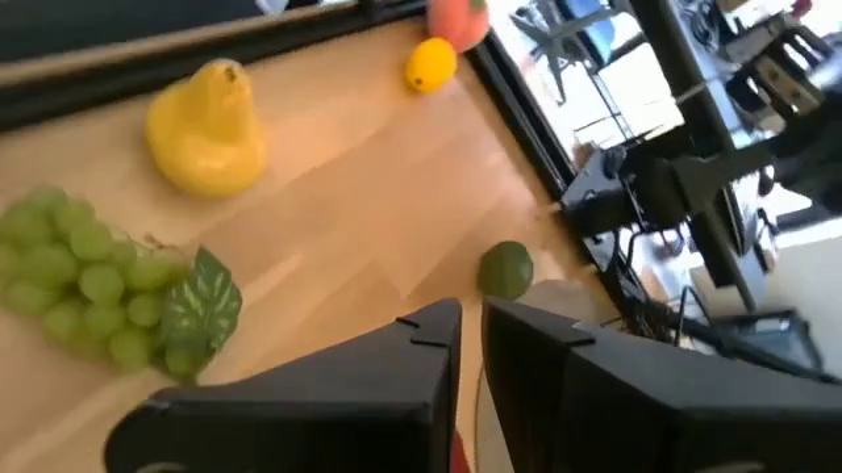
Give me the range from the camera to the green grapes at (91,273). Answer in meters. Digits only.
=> 0.204
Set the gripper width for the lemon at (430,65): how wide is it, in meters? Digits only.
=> 0.062
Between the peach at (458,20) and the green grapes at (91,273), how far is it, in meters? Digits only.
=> 0.418
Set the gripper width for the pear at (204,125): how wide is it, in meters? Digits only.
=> 0.066
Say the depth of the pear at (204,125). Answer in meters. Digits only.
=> 0.255
